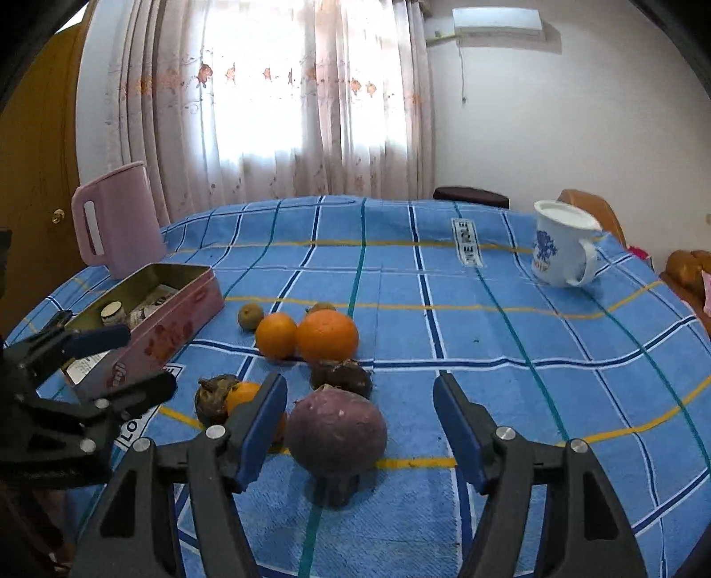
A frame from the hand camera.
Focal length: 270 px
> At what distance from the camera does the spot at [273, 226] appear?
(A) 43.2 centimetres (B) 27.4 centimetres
A
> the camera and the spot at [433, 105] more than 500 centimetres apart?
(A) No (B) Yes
A
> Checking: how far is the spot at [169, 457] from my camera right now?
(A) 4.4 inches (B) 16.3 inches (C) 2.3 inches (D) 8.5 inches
C
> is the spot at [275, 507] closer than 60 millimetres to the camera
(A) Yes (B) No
B
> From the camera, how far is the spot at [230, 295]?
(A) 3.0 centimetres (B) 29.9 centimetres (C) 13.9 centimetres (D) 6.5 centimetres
B
